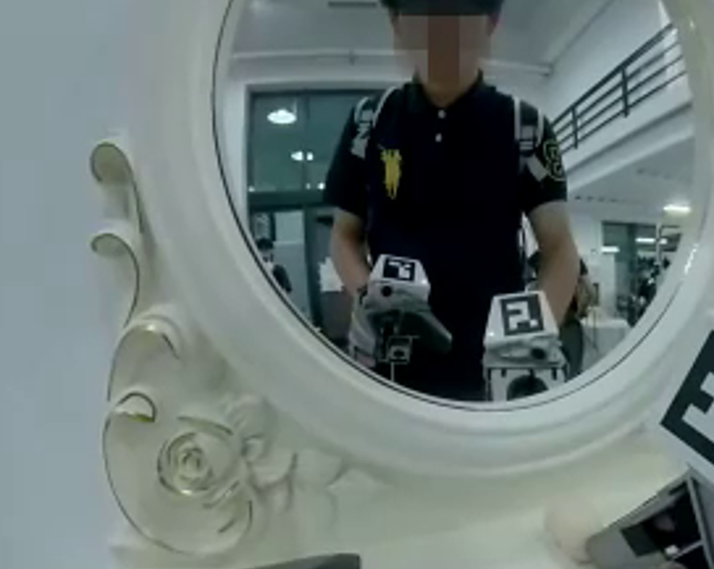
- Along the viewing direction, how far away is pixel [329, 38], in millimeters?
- I'd say 4588 millimeters.
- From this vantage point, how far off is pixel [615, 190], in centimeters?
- I'd say 391.6 centimeters.
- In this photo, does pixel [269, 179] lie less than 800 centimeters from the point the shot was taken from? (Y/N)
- Y
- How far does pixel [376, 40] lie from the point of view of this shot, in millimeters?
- Somewhere near 4559 millimeters.
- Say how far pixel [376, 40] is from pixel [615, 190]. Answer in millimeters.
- About 3246 millimeters.
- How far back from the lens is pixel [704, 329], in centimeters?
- It's about 12.2 centimeters away.
